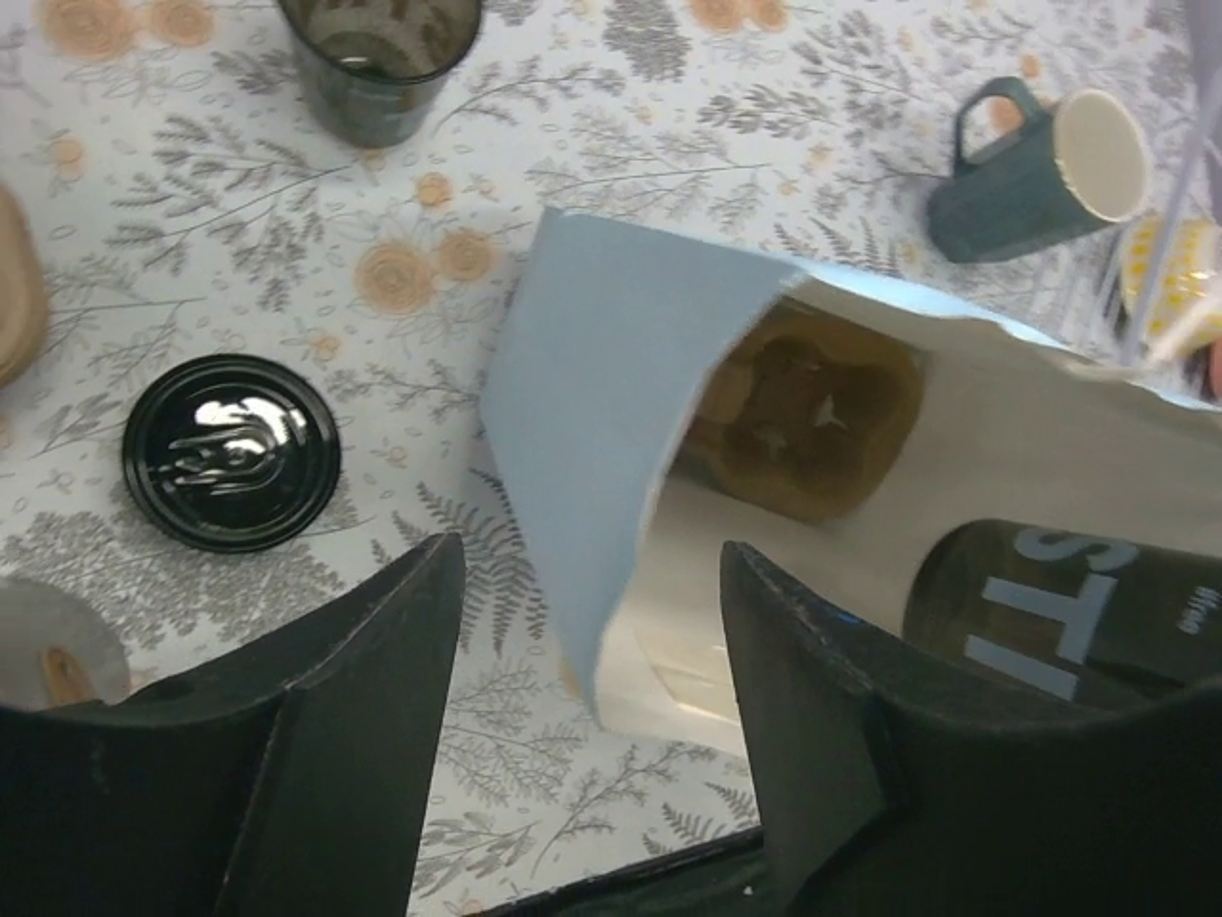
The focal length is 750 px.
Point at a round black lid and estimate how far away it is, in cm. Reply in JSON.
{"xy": [231, 440], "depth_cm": 34.1}
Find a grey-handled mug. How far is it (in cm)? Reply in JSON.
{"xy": [1066, 176], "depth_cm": 43.1}
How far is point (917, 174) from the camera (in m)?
0.540
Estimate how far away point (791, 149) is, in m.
0.500
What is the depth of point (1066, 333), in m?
0.583
